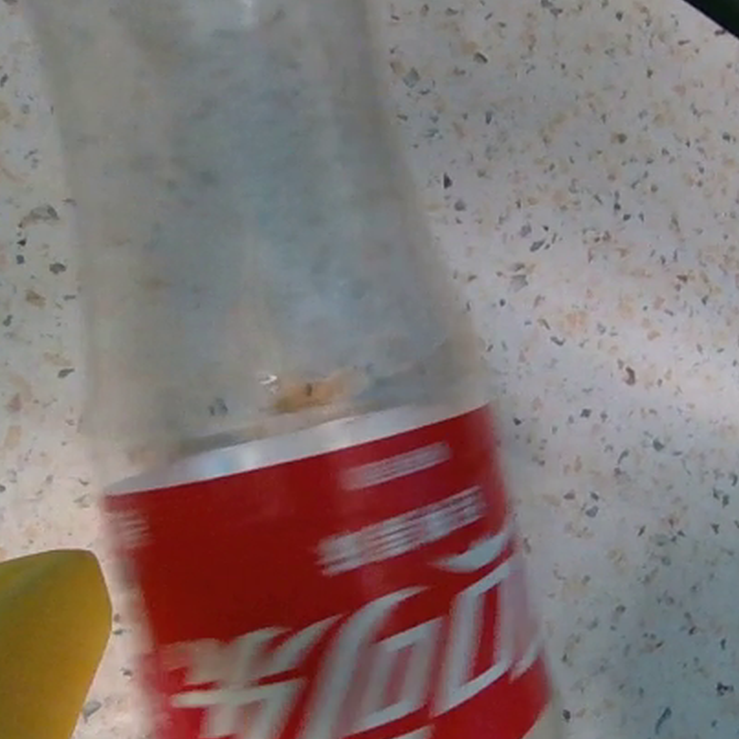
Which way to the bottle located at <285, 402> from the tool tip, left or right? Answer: left
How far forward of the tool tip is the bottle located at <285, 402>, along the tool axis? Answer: 5.6 cm
